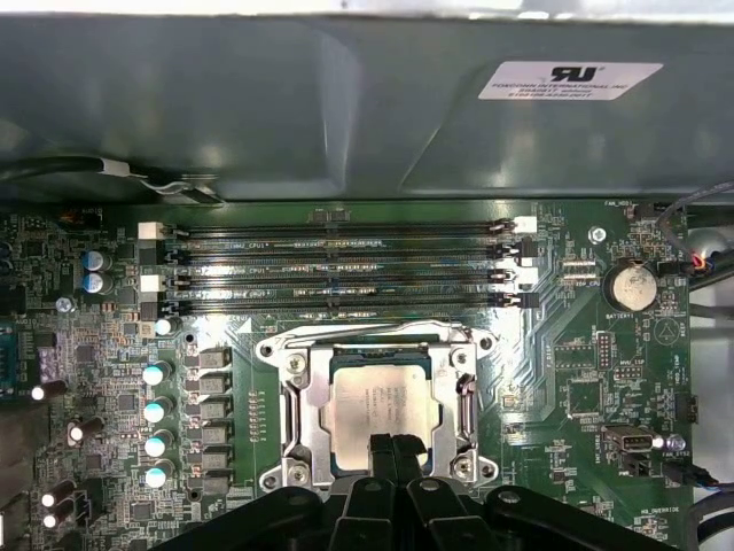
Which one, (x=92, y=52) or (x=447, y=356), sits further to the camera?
(x=447, y=356)

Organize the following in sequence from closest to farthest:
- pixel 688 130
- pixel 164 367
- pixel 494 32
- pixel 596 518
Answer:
pixel 494 32 → pixel 596 518 → pixel 688 130 → pixel 164 367

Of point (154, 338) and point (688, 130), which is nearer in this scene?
point (688, 130)

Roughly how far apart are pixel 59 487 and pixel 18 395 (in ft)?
0.134

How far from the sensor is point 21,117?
0.349ft

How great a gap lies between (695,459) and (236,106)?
10.13 inches

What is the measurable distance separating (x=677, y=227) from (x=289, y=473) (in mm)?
203

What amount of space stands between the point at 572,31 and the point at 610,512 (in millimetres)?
210

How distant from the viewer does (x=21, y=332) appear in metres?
0.185

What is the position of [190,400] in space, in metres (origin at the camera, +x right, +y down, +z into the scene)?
(-0.072, 0.050, 0.189)

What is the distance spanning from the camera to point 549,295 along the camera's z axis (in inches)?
7.88

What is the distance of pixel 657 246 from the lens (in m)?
0.204

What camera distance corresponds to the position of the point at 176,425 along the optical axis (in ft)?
0.621

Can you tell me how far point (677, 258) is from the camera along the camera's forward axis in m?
0.203

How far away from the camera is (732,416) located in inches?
8.68

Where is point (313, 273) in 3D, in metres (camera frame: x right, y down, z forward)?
(-0.021, -0.003, 0.192)

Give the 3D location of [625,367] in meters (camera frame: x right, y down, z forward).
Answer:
(0.117, 0.039, 0.203)

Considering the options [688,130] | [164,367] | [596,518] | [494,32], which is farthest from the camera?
[164,367]

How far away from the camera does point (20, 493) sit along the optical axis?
0.178 metres

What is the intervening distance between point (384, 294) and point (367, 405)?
4.7cm

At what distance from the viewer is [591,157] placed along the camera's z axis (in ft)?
0.470

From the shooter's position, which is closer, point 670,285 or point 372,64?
point 372,64

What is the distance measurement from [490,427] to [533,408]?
21mm
